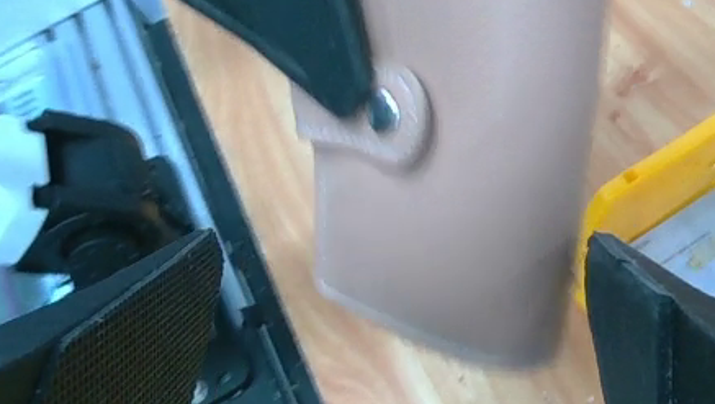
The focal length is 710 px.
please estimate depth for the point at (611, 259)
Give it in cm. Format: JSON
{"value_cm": 12.8}

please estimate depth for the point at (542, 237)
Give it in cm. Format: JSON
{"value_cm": 14.3}

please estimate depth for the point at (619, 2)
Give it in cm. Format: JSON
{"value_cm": 50.1}

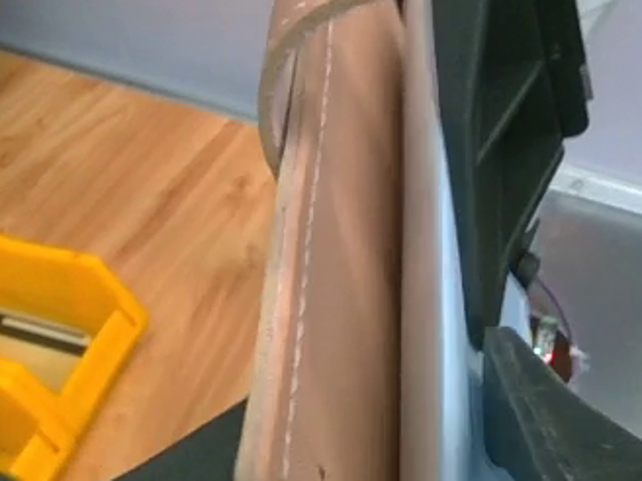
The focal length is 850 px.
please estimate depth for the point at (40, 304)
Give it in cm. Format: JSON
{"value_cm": 69.3}

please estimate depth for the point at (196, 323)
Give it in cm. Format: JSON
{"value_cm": 72.4}

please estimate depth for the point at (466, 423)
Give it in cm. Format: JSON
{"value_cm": 11.5}

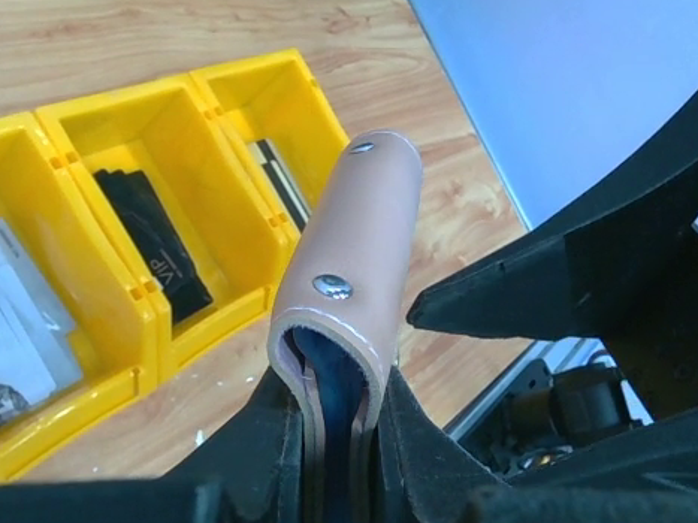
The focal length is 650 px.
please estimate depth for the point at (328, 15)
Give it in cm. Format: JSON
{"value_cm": 72.0}

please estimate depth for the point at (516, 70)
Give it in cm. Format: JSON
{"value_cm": 87.7}

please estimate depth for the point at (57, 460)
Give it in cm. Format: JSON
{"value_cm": 38.7}

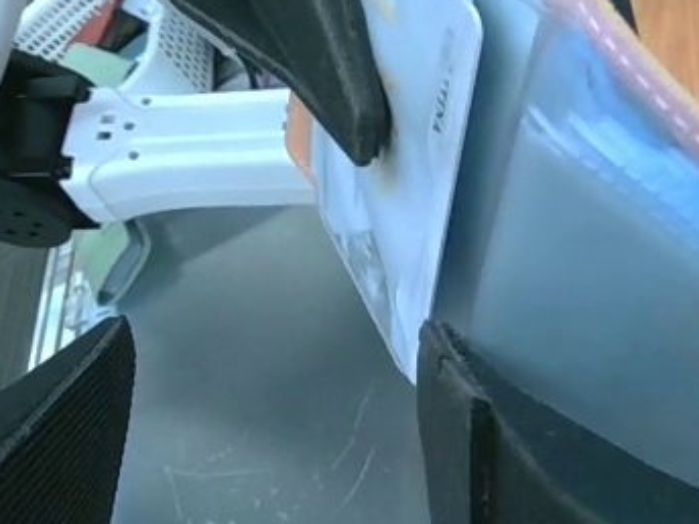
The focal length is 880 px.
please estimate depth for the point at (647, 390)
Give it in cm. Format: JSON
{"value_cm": 10.5}

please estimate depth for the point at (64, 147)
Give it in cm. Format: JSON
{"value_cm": 46.4}

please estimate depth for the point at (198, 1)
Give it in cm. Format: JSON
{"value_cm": 17.9}

